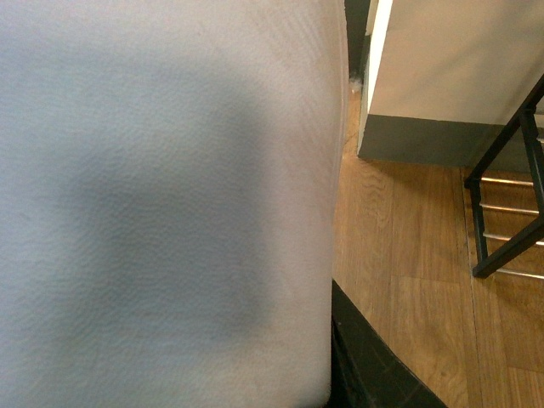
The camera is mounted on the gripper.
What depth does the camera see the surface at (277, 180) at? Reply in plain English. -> In camera coordinates, the surface at (277, 180) has a depth of 67 mm.
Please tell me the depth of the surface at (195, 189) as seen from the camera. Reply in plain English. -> Relative to the camera, the surface at (195, 189) sits at a depth of 62 mm.
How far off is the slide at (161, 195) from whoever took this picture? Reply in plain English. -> The slide at (161, 195) sits 61 mm from the camera.
